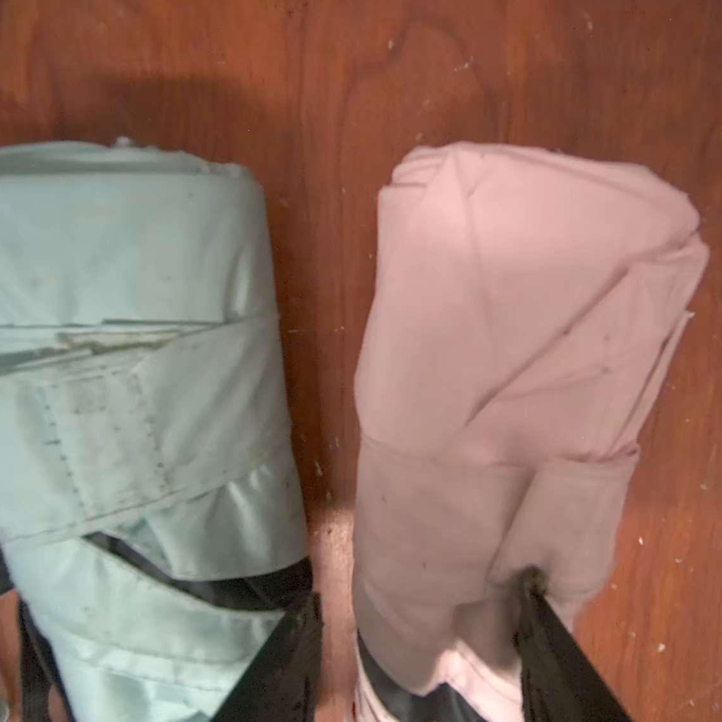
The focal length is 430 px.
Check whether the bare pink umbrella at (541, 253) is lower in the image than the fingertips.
No.

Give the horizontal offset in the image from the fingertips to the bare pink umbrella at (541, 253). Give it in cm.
2.0 centimetres to the right.

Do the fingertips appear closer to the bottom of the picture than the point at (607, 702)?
No.

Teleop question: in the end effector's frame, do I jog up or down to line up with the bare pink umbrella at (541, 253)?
Up.

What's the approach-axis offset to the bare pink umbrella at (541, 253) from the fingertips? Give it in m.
0.016 metres.

